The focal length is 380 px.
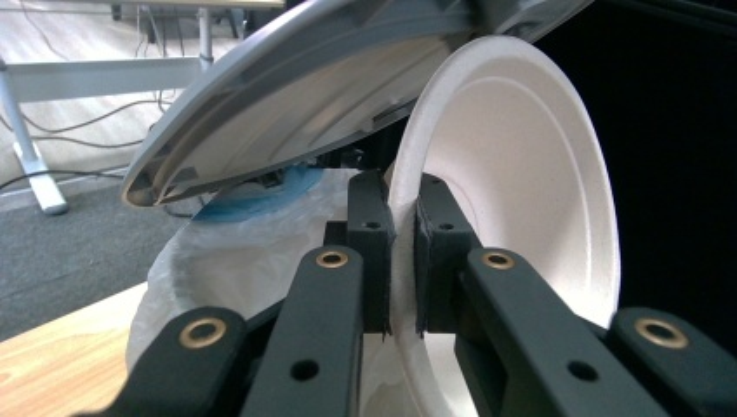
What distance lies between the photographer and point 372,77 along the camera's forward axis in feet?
0.601

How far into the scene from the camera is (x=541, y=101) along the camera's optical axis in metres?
0.180

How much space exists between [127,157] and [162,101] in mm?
594

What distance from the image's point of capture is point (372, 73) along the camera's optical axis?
177 millimetres

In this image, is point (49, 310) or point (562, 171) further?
point (49, 310)

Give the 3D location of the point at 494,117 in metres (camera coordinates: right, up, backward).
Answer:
(0.060, 0.044, -0.179)

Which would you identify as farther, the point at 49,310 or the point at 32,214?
the point at 32,214

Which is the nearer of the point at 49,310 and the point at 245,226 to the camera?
the point at 245,226

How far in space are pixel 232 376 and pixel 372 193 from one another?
62 millimetres

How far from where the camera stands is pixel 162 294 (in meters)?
0.172

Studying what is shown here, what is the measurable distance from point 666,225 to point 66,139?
7.401 feet

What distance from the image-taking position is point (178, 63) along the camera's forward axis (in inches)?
67.47

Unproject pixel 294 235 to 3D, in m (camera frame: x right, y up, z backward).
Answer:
(-0.049, -0.018, -0.252)

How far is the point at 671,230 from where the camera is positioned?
0.875 m

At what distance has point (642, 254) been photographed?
0.930m

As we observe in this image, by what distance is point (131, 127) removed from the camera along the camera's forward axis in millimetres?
1887

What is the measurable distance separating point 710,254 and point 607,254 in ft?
3.016

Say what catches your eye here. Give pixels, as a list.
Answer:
- bin lid (287, 96)
